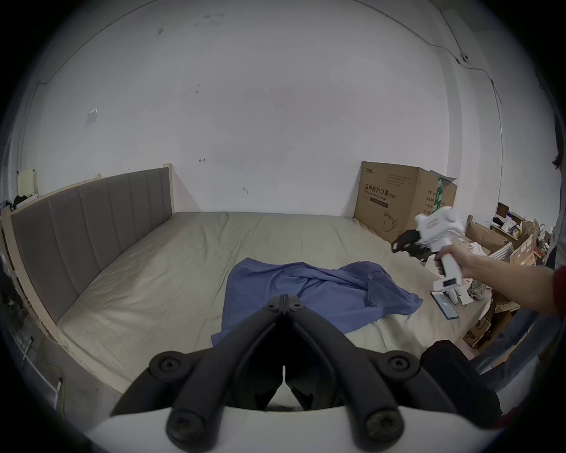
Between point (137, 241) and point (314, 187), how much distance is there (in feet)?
4.043

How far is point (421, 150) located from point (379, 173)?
882mm

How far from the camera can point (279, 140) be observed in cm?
110.4

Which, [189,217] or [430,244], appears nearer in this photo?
[430,244]

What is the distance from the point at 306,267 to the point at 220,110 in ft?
3.824

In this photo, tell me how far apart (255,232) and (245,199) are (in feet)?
1.389

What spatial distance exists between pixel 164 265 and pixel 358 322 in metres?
0.673

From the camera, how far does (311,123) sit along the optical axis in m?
1.083

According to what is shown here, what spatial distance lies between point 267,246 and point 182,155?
950mm

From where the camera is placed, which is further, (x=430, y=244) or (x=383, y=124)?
(x=383, y=124)

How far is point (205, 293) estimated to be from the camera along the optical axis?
0.440 metres

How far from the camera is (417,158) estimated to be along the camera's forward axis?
126.4 cm

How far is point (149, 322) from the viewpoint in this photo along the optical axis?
0.960 feet

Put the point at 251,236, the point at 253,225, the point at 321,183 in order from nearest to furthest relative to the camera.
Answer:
the point at 251,236 → the point at 253,225 → the point at 321,183

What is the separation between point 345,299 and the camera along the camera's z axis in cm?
44.5

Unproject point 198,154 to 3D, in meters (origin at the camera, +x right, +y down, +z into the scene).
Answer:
(-0.613, -0.525, 1.047)

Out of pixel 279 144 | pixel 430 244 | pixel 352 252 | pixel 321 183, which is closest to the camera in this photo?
pixel 430 244

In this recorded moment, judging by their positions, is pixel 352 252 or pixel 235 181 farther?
pixel 235 181

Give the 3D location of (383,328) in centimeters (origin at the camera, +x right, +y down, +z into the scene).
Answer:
(27.4, 27.4, 34.8)

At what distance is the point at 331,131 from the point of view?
44.06 inches

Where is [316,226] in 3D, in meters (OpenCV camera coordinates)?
(0.217, -0.008, 1.072)

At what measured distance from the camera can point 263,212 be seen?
126.2 cm

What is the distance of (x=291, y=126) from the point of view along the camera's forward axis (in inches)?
42.36
